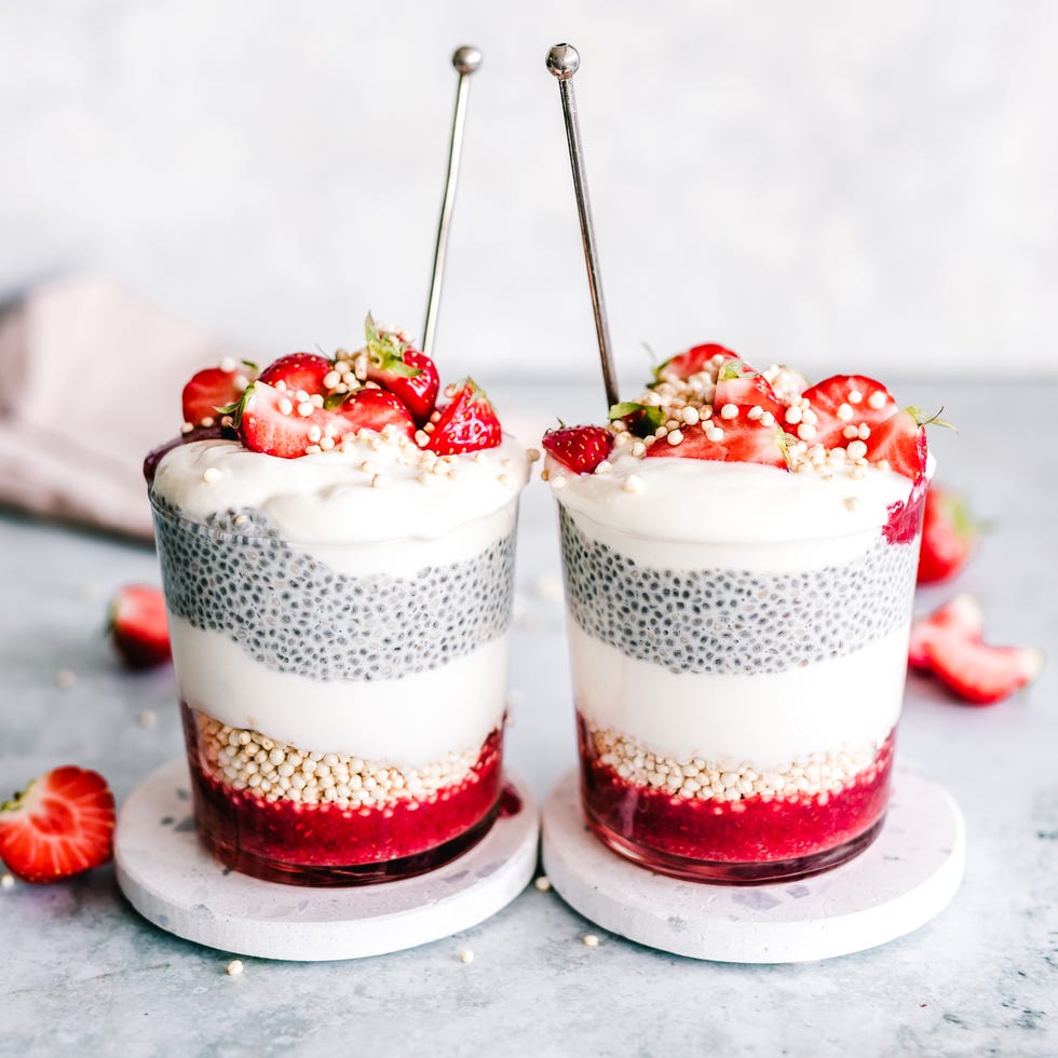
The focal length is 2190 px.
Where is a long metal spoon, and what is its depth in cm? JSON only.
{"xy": [564, 70], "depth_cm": 52.4}
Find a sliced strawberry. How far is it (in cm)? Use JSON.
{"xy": [729, 442], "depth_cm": 51.0}
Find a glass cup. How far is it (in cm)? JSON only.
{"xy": [339, 692], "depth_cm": 51.5}
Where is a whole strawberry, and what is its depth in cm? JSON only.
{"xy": [945, 536], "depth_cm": 75.1}
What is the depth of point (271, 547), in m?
0.502
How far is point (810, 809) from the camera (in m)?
0.530
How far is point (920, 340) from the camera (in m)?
0.995
